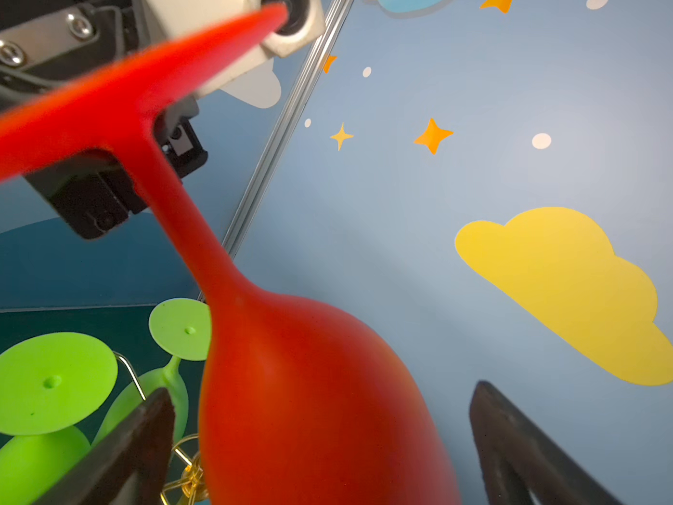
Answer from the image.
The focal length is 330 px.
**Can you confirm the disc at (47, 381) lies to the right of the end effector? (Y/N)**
N

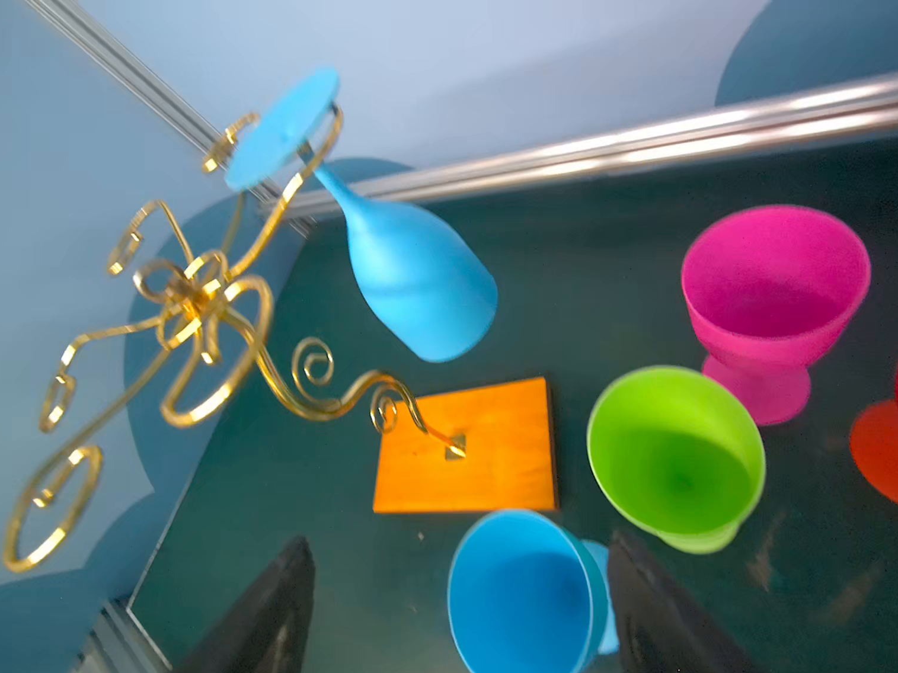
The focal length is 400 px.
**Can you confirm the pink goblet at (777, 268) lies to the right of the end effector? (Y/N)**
Y

